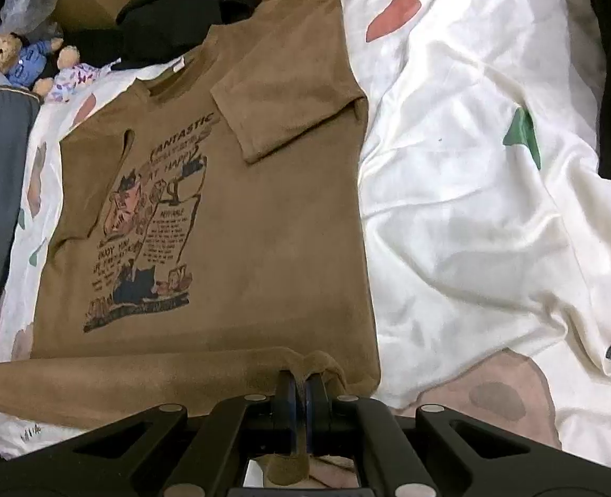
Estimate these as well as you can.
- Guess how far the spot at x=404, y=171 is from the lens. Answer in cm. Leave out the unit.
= 28.2
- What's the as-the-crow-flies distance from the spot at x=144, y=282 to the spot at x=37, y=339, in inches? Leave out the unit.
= 10.4
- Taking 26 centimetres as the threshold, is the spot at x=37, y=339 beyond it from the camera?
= Yep
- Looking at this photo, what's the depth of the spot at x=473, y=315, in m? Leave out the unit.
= 0.219
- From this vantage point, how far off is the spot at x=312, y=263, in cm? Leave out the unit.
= 28.8
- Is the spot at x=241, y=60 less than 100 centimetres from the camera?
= Yep
